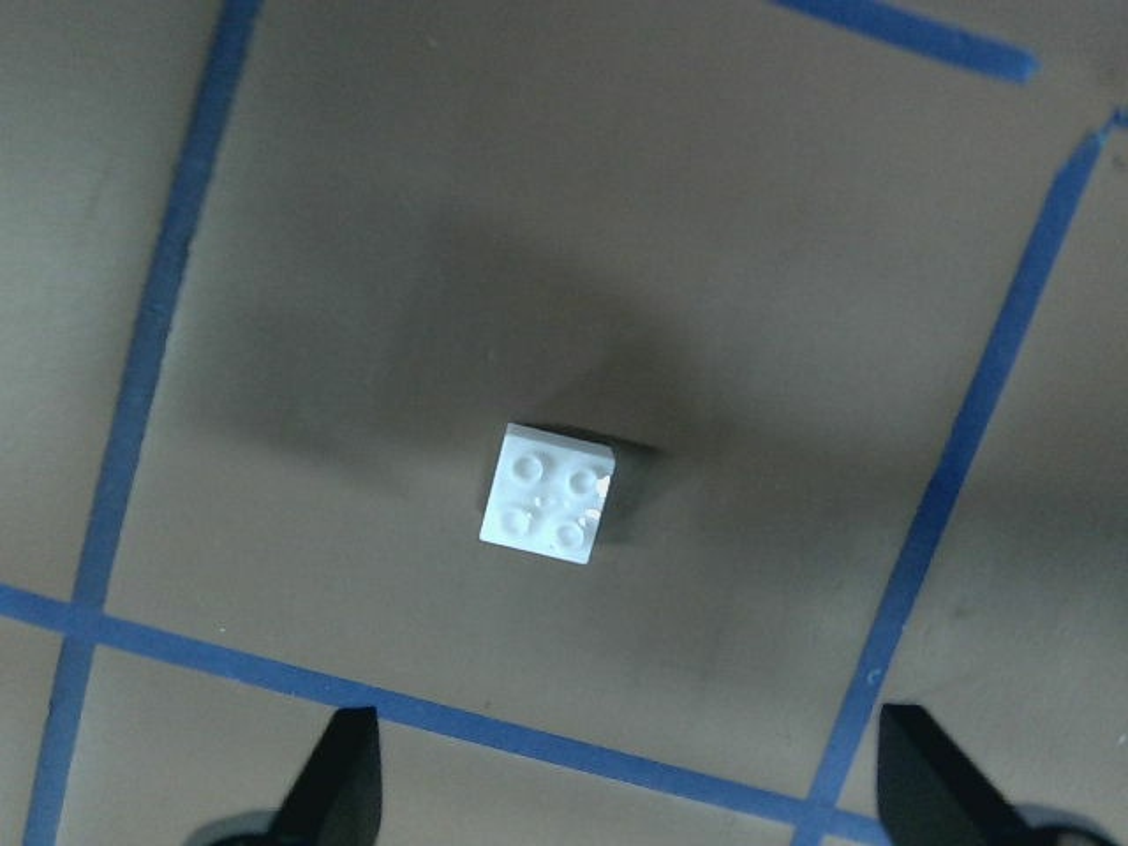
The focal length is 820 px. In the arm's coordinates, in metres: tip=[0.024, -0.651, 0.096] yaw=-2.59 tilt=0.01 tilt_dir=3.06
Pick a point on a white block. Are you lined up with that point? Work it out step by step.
White block: at (554, 476)
Where the gripper would land: (608, 576)
Offset right in the image: about -0.015 m
Offset up in the image: about 0.035 m
Image right, in the arm's axes = (cos(yaw), sin(yaw)) = (cos(-2.59), sin(-2.59)) = (-0.852, -0.524)
Image up, in the arm's axes = (-sin(yaw), cos(yaw)) = (0.524, -0.852)
Move = offset right * image right + offset up * image up = -0.015 * (-0.852, -0.524) + 0.035 * (0.524, -0.852) = (0.031, -0.022) m
New position = tip + move = (0.024, -0.651) + (0.031, -0.022) = (0.055, -0.673) m
Distance to move = sqrt(0.031^2 + (-0.022)^2) = 0.038 m
Lined up (within 0.02 m)? 0.038 >= 0.02, so no
